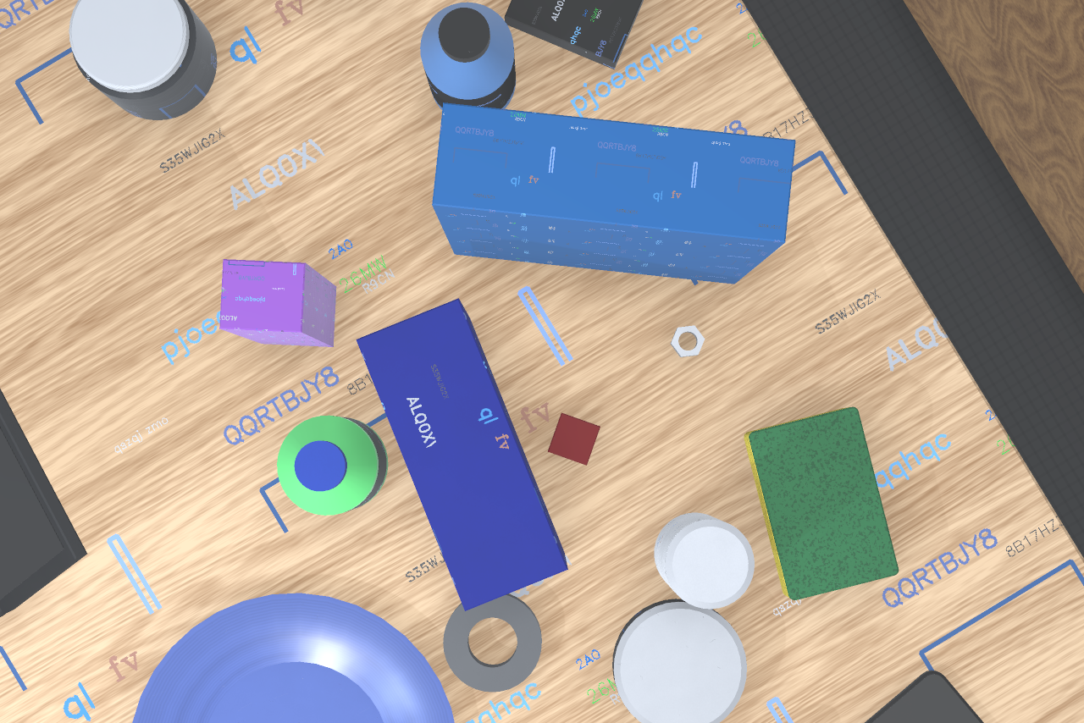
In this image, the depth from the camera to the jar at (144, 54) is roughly 4.3 feet.
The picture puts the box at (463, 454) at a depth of 4.0 feet.
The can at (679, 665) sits 4.5 feet from the camera.
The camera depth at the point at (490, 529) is 4.0 feet.
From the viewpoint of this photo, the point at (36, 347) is 4.7 feet away.
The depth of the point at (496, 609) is 4.6 feet.
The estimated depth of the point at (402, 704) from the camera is 4.6 feet.
